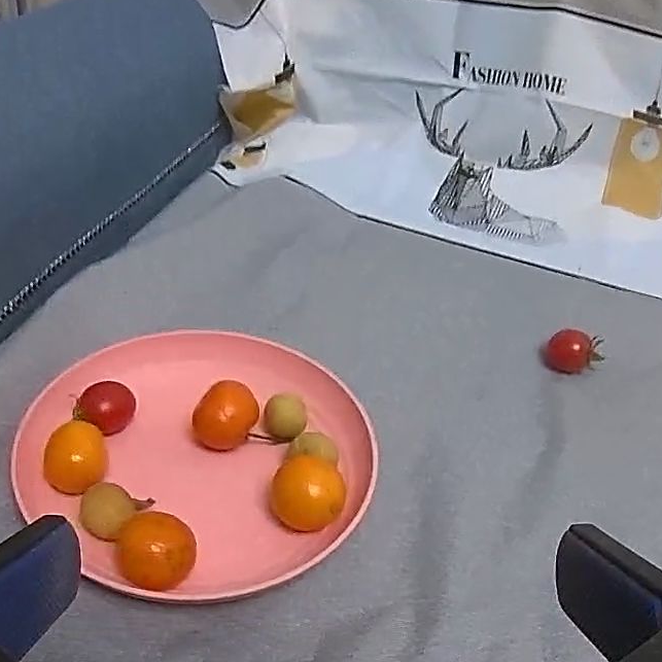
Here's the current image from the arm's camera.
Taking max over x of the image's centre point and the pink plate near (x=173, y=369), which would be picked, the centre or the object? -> the centre
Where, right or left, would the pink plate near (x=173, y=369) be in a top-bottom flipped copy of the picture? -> left
